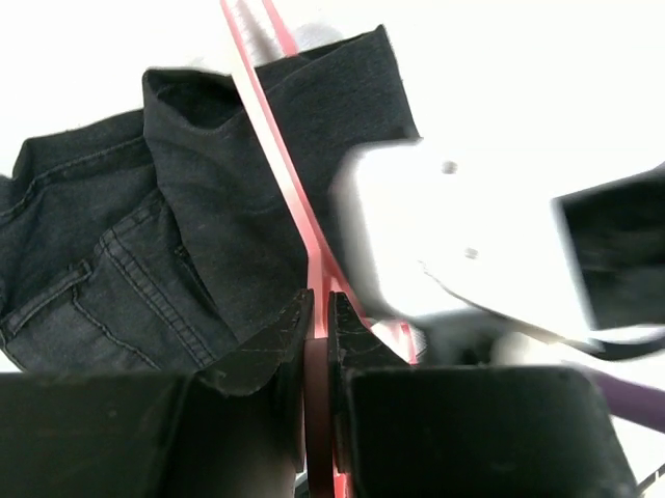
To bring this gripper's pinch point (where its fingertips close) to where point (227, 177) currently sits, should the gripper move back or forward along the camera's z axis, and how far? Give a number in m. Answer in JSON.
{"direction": "forward", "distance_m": 0.095}

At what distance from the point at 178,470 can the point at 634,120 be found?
478 millimetres

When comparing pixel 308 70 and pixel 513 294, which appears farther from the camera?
pixel 308 70

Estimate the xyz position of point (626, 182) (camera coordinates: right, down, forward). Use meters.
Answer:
(0.104, -0.026, 0.144)

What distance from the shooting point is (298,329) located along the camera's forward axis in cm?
10.4

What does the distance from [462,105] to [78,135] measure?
0.907 feet

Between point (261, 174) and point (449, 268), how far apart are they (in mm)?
176

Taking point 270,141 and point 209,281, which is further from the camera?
point 209,281

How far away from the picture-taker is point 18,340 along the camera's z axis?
0.25 m

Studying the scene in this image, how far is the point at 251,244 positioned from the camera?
0.845 feet

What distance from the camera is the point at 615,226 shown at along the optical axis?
0.14 m

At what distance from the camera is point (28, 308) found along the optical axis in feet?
0.81

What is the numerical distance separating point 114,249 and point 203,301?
0.06 meters

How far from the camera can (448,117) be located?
326 mm

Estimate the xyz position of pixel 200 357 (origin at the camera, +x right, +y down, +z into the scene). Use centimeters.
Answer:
(-9.4, 7.1, 28.1)

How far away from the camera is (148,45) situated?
251 mm

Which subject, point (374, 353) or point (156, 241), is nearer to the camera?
point (374, 353)

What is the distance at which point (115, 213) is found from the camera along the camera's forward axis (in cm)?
25.9

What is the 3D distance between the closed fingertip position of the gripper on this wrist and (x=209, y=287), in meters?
0.14

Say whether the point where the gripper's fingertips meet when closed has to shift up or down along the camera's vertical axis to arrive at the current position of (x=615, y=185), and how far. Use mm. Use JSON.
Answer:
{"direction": "up", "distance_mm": 42}

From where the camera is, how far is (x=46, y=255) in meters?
0.25

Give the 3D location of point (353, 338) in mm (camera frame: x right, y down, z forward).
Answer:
(4, 20, 96)

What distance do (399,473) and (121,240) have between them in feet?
0.88

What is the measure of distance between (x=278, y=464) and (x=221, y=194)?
0.20 m

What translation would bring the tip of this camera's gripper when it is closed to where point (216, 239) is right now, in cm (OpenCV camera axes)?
(-6.9, -2.6, 10.8)

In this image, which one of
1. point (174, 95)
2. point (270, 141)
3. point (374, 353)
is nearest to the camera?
point (374, 353)

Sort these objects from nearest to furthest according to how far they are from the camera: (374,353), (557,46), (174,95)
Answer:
1. (374,353)
2. (174,95)
3. (557,46)
